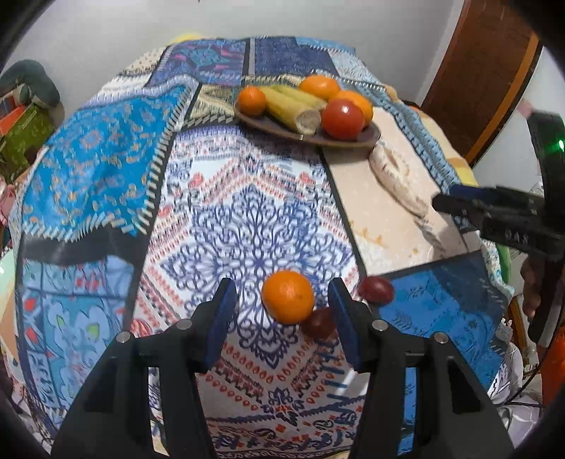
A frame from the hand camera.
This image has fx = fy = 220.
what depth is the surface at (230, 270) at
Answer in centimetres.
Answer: 14.9 centimetres
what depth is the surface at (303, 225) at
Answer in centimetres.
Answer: 17.6 centimetres
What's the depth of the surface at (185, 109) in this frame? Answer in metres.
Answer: 0.246 metres
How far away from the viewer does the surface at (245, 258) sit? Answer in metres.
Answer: 0.155 metres
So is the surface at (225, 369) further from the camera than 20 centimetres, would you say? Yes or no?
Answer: no
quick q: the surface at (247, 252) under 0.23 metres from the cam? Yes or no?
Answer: yes
